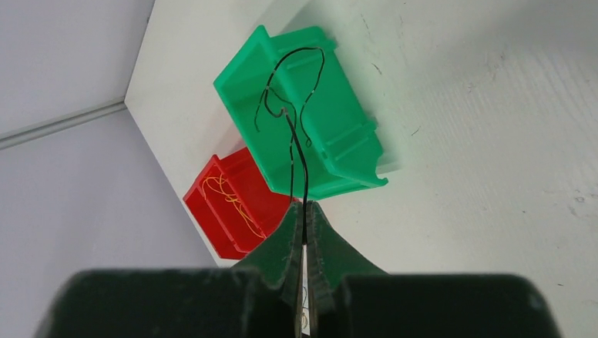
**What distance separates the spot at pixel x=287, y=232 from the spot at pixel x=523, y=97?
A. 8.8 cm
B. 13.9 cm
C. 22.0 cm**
C.

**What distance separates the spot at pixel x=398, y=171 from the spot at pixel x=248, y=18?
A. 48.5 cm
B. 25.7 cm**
B.

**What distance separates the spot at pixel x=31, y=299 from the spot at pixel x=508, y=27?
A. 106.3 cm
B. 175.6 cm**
A.

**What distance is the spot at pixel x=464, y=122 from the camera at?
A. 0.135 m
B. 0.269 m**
B.

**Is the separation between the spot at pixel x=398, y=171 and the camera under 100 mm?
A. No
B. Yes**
A.

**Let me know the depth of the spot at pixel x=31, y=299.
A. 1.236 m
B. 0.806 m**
B.

